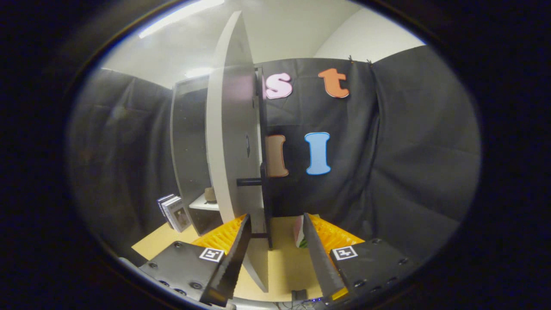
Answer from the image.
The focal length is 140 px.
Q1. Depth reading at the surface at column 381, row 196? Roughly is fine.
A1. roughly 0.73 meters

Q2. Depth reading at the surface at column 332, row 62? Roughly is fine.
A2. roughly 0.70 meters

Q3. Depth reading at the surface at column 385, row 154? Roughly is fine.
A3. roughly 0.72 meters

Q4. Depth reading at the surface at column 359, row 211? Roughly is fine.
A4. roughly 0.93 meters

Q5. Depth reading at the surface at column 295, row 177? Roughly is fine.
A5. roughly 0.94 meters

Q6. Depth reading at the surface at column 360, row 225? Roughly is fine.
A6. roughly 0.94 meters

Q7. the depth at the surface at column 266, row 66? Roughly is fine.
A7. roughly 0.79 meters

